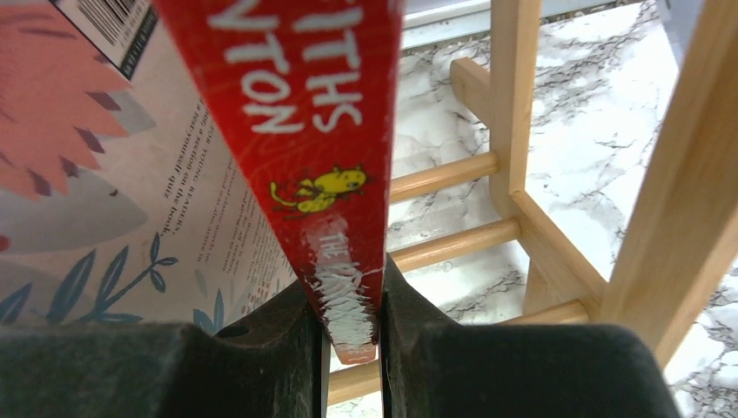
Checking: how far is the spot at pixel (278, 36) from my camera right now in millimeters? No need to be exact. Return JSON.
=> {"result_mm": 32}
Between the spot at pixel (541, 236) and the spot at pixel (229, 288), which is at greater depth? Return JSON.
=> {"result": "spot at pixel (541, 236)"}
Camera-to-spot at pixel (498, 285) range in millimeters? No need to be exact. Return JSON.
=> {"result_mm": 281}
